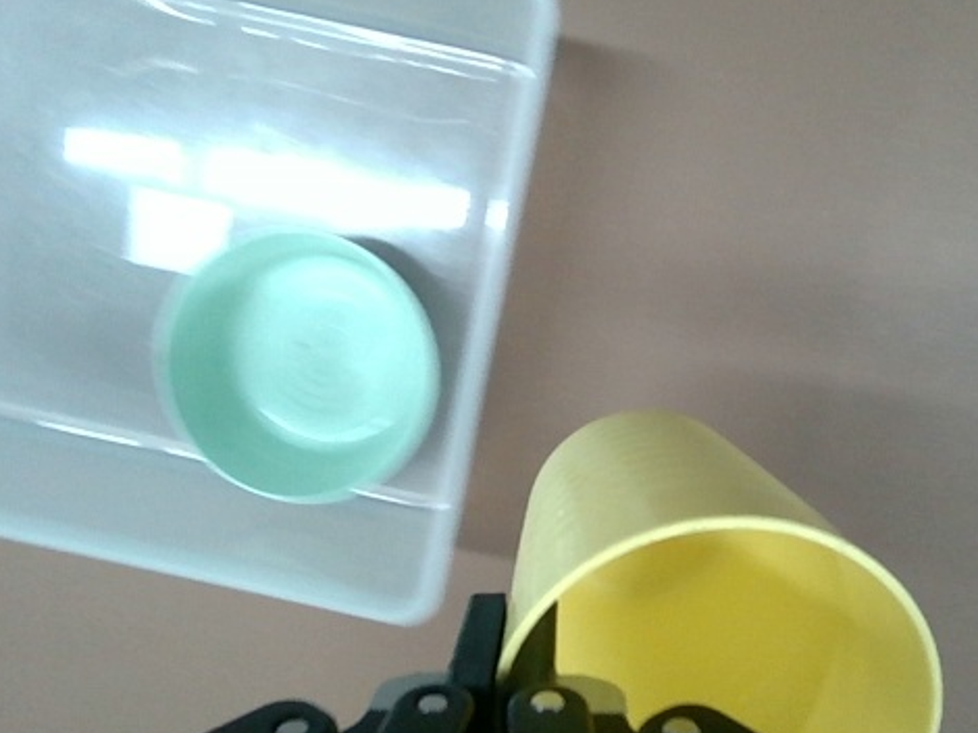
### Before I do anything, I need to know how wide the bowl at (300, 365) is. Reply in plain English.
About 11.8 centimetres, judging by the image.

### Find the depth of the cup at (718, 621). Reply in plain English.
Looks like 21.3 centimetres.

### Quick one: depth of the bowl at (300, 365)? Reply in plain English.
About 39.3 centimetres from the camera.

